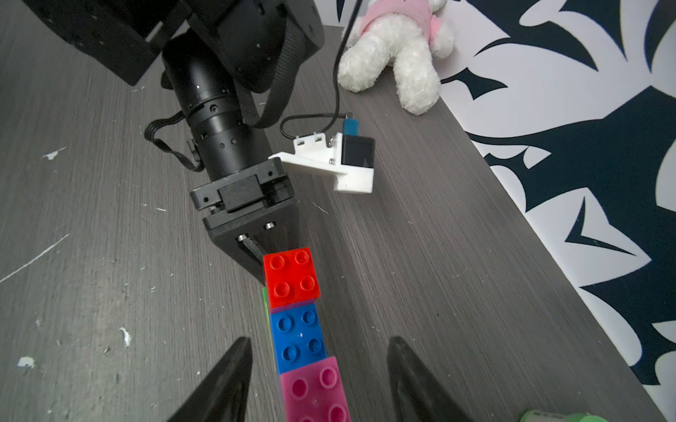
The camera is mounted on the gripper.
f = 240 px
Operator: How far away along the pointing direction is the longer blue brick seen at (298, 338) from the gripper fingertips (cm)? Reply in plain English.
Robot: Approx. 3.7 cm.
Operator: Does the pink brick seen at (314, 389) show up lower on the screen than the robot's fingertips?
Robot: Yep.
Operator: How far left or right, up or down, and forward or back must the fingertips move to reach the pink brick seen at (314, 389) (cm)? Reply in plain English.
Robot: 0.8 cm left, 4.7 cm down and 1.1 cm forward in the gripper frame.
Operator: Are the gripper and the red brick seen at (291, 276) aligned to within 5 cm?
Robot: Yep.
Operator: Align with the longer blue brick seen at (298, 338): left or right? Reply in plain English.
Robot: It's left for the longer blue brick seen at (298, 338).
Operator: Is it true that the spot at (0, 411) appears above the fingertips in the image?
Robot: Nope.
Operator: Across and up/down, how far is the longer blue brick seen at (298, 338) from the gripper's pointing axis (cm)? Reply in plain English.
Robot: The alignment correction needed for the longer blue brick seen at (298, 338) in the gripper's own frame is 2.0 cm left and 4.4 cm down.
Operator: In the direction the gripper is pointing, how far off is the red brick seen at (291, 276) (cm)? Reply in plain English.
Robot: 5.3 cm.
